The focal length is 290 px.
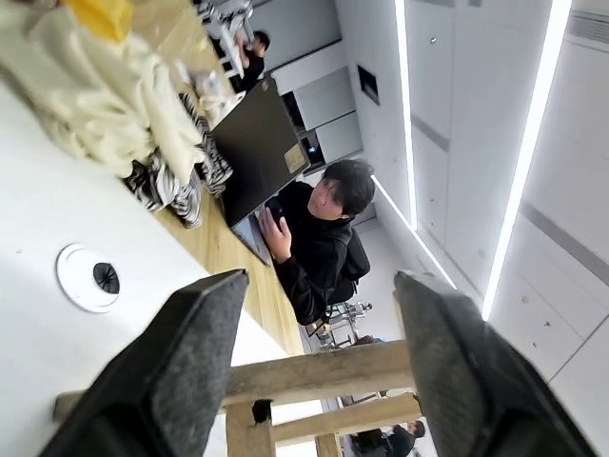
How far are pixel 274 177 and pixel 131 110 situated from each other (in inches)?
11.79

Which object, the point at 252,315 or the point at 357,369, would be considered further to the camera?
the point at 252,315

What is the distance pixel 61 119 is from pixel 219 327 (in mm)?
297

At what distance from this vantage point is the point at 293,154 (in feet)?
1.838

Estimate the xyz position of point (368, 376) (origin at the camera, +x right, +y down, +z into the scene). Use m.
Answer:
(0.022, 0.052, 0.120)

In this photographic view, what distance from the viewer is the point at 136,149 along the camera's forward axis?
0.325m

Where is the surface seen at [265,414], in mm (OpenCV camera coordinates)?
(-22, 71, 127)

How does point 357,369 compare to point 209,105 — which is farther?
point 209,105

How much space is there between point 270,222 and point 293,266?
16.7 centimetres

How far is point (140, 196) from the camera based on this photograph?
365 mm

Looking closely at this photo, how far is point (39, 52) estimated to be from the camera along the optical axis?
0.734ft

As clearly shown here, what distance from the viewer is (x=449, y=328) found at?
0.063 m

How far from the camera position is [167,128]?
33.6 centimetres

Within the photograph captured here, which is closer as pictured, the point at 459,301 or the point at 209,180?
the point at 459,301

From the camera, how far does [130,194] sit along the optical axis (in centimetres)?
34.6

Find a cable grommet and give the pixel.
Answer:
[89, 277]

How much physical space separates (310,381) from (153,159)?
350mm

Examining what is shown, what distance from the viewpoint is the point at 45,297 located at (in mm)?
200
